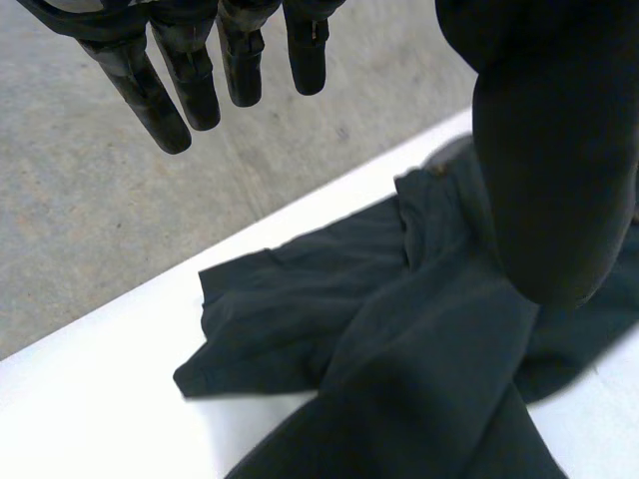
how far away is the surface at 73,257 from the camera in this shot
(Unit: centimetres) Roughly 57.7 cm.
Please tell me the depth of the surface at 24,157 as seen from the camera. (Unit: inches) Maybe 20.5 in.
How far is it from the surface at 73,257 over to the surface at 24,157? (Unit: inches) About 6.0 in apart.
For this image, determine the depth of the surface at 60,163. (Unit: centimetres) Somewhere near 54.1 cm.
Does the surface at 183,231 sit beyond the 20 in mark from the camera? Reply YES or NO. YES
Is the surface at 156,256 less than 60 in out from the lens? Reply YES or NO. YES
